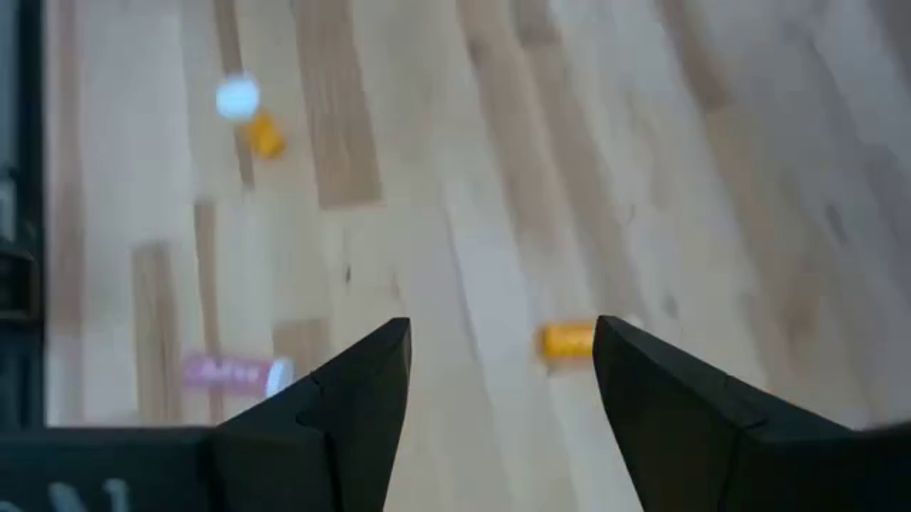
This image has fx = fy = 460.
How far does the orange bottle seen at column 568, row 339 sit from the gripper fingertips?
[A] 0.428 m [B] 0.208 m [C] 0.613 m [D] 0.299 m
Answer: [B]
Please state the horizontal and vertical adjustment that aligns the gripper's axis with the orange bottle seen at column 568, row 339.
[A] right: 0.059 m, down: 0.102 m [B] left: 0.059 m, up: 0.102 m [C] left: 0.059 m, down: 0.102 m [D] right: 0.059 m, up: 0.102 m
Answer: [A]
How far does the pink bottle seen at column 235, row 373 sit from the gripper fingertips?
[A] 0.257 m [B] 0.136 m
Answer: [A]
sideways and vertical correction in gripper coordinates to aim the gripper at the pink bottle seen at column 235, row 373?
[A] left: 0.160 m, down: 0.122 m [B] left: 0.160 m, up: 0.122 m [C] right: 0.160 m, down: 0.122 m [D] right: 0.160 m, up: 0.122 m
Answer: [A]
